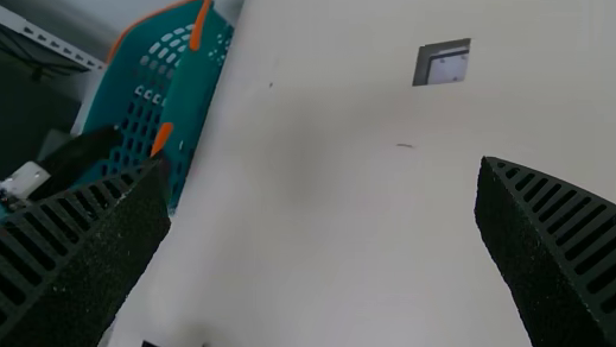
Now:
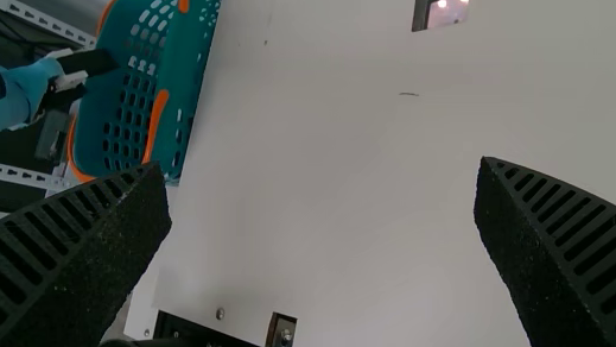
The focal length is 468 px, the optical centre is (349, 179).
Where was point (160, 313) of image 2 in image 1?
[145, 343]
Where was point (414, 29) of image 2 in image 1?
[415, 83]
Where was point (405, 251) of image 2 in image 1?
[394, 298]
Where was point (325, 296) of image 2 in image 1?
[312, 338]
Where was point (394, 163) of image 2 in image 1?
[388, 210]
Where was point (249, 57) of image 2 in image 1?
[254, 97]
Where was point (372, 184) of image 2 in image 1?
[365, 230]
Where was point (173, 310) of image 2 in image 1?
[158, 342]
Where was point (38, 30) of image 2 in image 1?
[49, 52]
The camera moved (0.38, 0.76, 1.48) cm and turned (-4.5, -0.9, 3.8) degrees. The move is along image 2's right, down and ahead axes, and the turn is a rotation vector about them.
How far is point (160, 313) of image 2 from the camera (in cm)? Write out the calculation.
Match in image 1: (145, 343)
Lens distortion: small
With the camera's turn undone = (145, 343) rotated by (4.5, 0.9, -3.8) degrees = (168, 314)
Shift in x = 168 - 160 = 8 px, too small to triangulate
Depth ≈ 64.8 cm
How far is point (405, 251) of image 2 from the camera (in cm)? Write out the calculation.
Match in image 1: (394, 298)
Lens distortion: small
With the camera's turn undone = (394, 298) rotated by (4.5, 0.9, -3.8) degrees = (407, 256)
Shift in y = 256 - 251 = 5 px, too small to triangulate
Depth ≈ 44.0 cm
